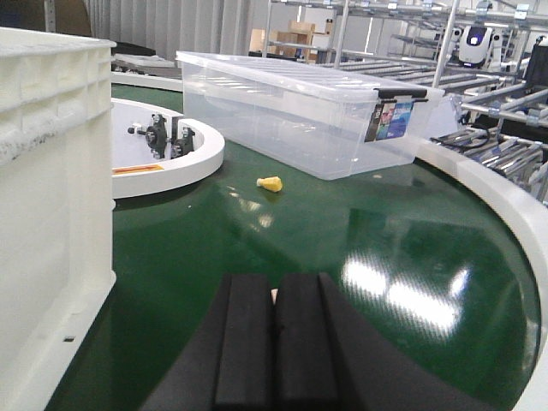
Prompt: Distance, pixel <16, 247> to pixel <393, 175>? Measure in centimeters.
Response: 75.6 centimeters

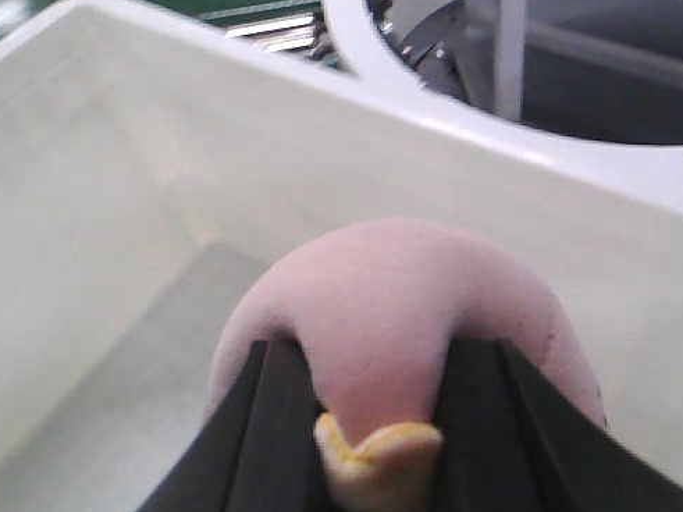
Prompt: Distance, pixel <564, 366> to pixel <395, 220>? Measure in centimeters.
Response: 3.8 centimeters

